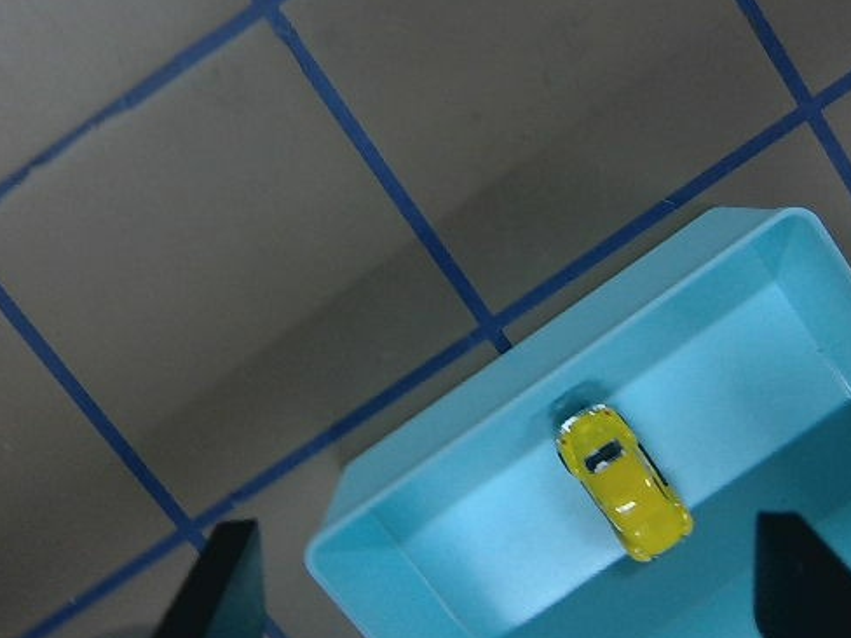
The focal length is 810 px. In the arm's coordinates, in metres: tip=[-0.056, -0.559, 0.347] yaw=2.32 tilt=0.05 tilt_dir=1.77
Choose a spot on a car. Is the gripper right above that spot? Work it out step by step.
Car: at (600, 450)
Going straight down, the gripper lands at: (443, 270)
Error right in the image ≈ 0.094 m
Error up in the image ≈ -0.109 m
Image right, in the arm's axes = (cos(yaw), sin(yaw)) = (cos(2.32), sin(2.32)) = (-0.681, 0.732)
Image up, in the arm's axes = (-sin(yaw), cos(yaw)) = (-0.732, -0.681)
Move = error right * image right + error up * image up = 0.094 * (-0.681, 0.732) + (-0.109) * (-0.732, -0.681) = (0.016, 0.143) m
Target = tip + move = (-0.056, -0.559) + (0.016, 0.143) = (-0.040, -0.416) m
Length of the move = sqrt(0.016^2 + 0.143^2) = 0.144 m
Lined up (within 0.02 m)? 0.144 >= 0.02, so no
